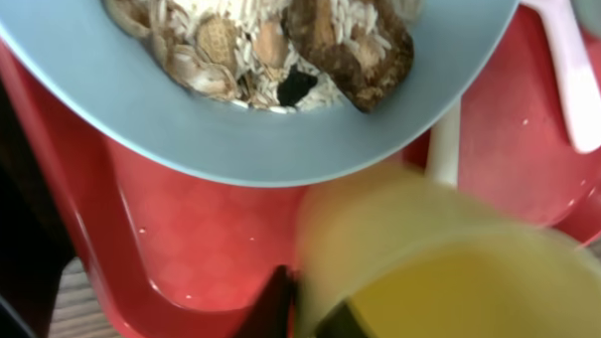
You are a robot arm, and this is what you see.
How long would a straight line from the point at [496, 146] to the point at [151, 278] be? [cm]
18.0 cm
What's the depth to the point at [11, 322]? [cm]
8.8 cm
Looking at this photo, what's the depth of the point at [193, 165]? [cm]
8.0 cm
